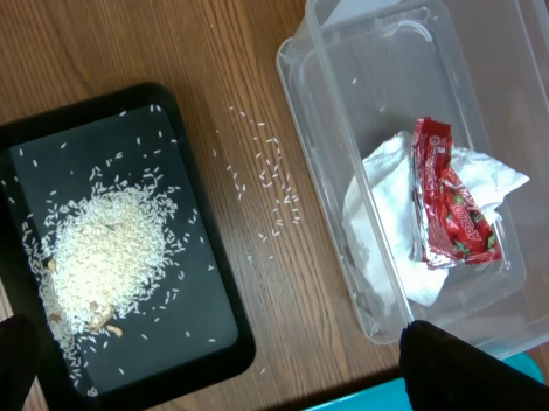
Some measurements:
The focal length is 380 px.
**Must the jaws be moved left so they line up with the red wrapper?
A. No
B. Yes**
A. No

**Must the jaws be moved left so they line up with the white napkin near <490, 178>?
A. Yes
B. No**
B. No

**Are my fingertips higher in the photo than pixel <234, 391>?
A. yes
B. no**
A. yes

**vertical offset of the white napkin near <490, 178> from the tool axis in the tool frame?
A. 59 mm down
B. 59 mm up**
A. 59 mm down

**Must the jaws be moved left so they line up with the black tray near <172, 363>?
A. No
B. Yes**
B. Yes

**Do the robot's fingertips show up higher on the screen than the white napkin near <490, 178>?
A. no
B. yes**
A. no

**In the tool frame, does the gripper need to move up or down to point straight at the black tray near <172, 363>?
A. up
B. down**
B. down

